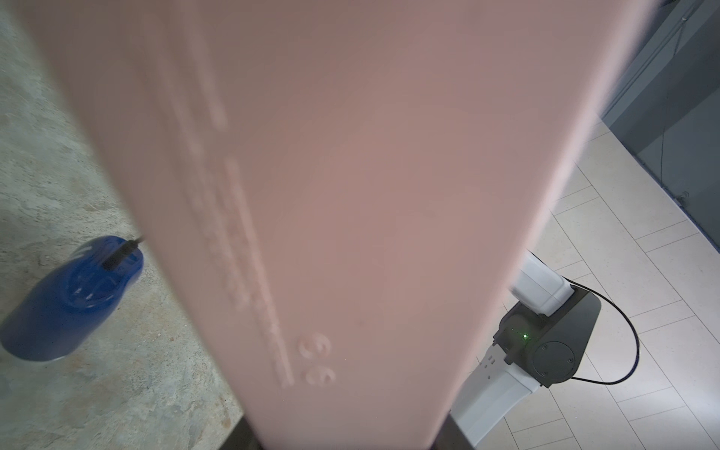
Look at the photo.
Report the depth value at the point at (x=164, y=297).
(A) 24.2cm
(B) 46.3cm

(A)

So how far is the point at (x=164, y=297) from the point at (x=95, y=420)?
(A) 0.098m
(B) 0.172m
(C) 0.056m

(A)

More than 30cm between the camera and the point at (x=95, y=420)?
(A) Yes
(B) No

(B)

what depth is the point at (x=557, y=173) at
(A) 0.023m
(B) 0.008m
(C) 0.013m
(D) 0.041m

(D)

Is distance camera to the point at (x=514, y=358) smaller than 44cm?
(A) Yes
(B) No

(A)

